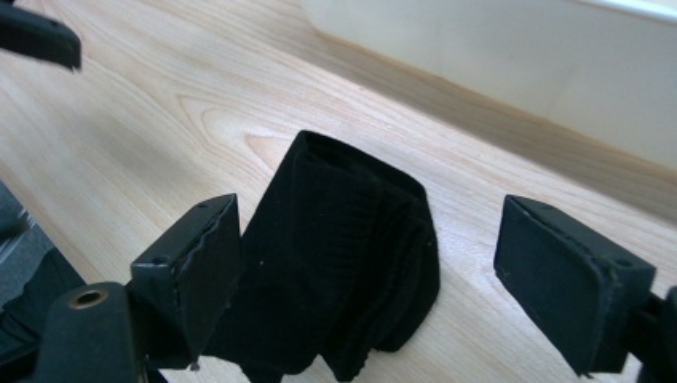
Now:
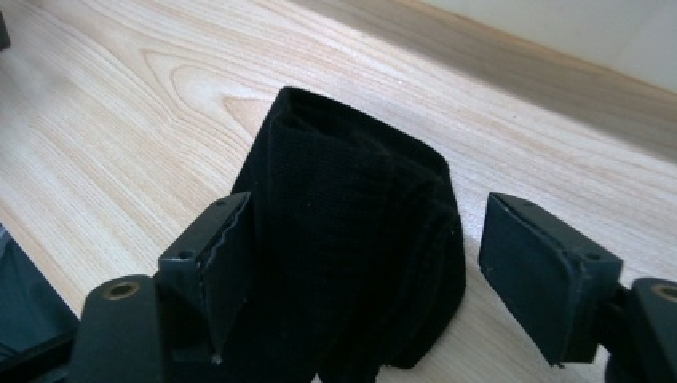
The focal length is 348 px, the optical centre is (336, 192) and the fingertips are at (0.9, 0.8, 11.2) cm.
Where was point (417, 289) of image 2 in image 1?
[400, 286]
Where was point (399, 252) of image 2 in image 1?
[387, 256]
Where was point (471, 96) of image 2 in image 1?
[446, 138]
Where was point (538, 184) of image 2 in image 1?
[497, 207]
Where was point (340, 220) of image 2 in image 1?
[342, 229]
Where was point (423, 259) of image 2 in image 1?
[404, 260]
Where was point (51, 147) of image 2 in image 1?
[96, 173]
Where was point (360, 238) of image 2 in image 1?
[356, 243]
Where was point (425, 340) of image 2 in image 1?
[406, 329]
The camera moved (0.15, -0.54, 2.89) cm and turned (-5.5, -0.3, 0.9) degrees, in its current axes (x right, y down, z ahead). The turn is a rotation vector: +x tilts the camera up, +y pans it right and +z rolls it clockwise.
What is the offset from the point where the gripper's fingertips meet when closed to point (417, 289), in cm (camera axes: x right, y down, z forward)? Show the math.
In image 1: (400, 286)
Lens distortion: small
With the camera's turn undone = (400, 286) rotated by (5.5, 0.3, -0.9) degrees = (402, 250)
Parallax in y = 250 − 289 = -39 px
Pixels from centre = 250 − 192 = 58 px
Depth = (focal length × move down − pixels from centre × move ahead) / parallax = (348 × (-0.54) − 58 × 2.89) / (-39) = (-187.92 − 167.62) / (-39) = -355.54 / (-39) = 9.1 cm
Right of the camera = (x − centre x) × depth / focal length = (417 − 336) × 9.1 / 348 = 2.1 cm
Down from the camera = (y − centre y) × depth / focal length = (289 − 192) × 9.1 / 348 = 2.5 cm
From the fingertips = (right, down, depth) − fingertips = (2.1, 2.5, 9.1) − (0.9, 0.8, 11.2) = (1.2, 1.7, -2.1) cm
Between the fingers? maybe
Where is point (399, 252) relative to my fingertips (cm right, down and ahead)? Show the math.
In image 1: (387, 256)
Lens distortion: small
With the camera's turn undone = (387, 256) rotated by (5.5, 0.3, -0.9) degrees = (389, 221)
Parallax in y = 221 − 252 = -31 px
Pixels from centre = 221 − 192 = 29 px
Depth = (focal length × move down − pixels from centre × move ahead) / parallax = (348 × (-0.54) − 29 × 2.89) / (-31) = (-187.92 − 83.81) / (-31) = -271.73 / (-31) = 8.8 cm
Right of the camera = (x − centre x) × depth / focal length = (399 − 336) × 8.8 / 348 = 1.6 cm
Down from the camera = (y − centre y) × depth / focal length = (252 − 192) × 8.8 / 348 = 1.5 cm
From the fingertips = (right, down, depth) − fingertips = (1.6, 1.5, 8.8) − (0.9, 0.8, 11.2) = (0.7, 0.7, -2.4) cm
Between the fingers? maybe
